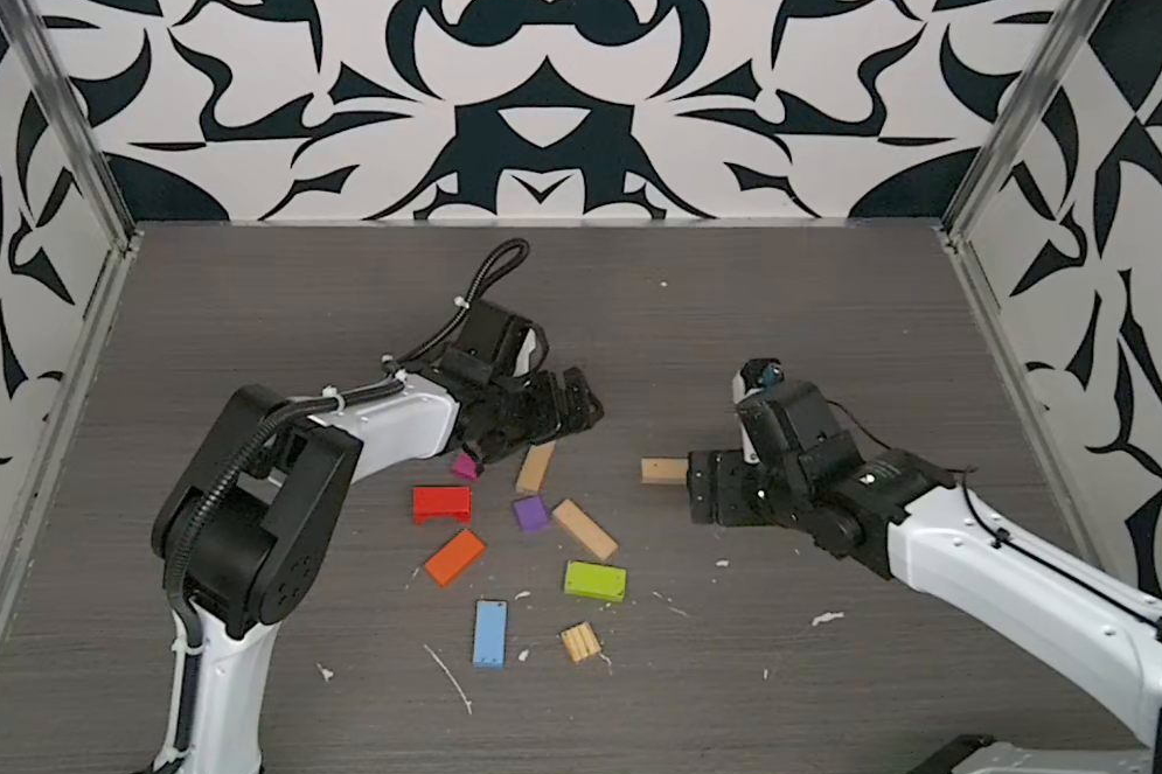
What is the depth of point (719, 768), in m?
0.802
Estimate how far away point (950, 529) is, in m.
0.562
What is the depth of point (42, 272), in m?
1.098
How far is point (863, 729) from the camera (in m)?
0.823
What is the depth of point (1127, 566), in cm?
95.3
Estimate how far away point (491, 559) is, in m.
0.923
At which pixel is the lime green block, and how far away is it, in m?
(586, 579), 0.900 m
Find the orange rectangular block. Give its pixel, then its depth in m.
(464, 548), 0.922 m
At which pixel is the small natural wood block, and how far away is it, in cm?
(582, 641), 86.0 cm
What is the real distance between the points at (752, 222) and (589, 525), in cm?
56.1
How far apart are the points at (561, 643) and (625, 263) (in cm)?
55.7
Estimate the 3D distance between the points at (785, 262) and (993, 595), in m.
0.765
